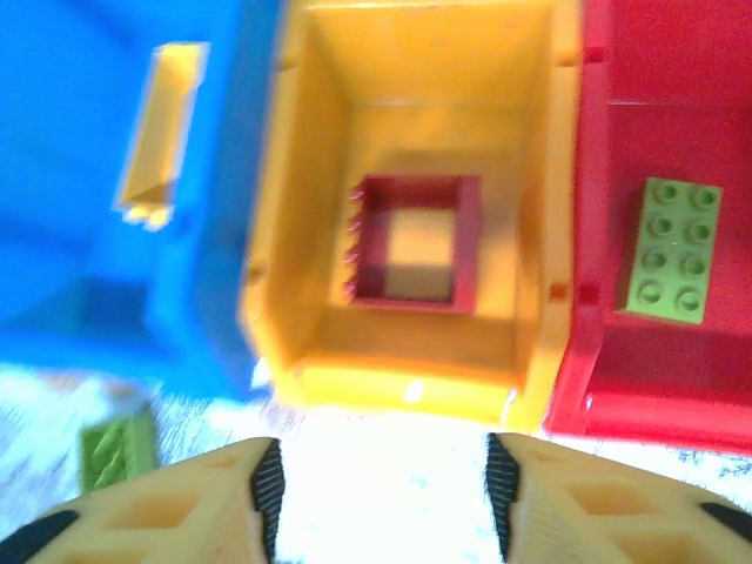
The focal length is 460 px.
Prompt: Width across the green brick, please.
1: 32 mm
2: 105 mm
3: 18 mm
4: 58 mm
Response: 1: 32 mm

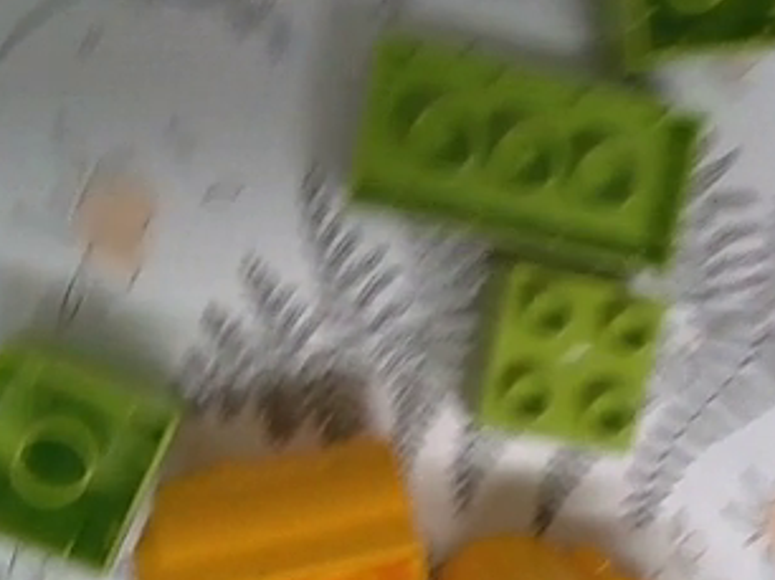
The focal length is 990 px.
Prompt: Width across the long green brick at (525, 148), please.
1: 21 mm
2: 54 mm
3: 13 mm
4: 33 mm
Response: 4: 33 mm

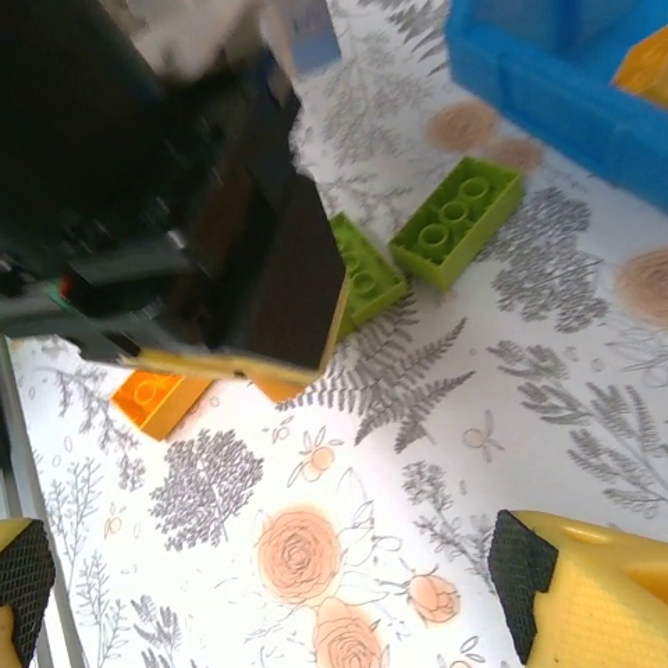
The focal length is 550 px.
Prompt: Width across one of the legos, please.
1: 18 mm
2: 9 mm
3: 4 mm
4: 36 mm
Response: 4: 36 mm

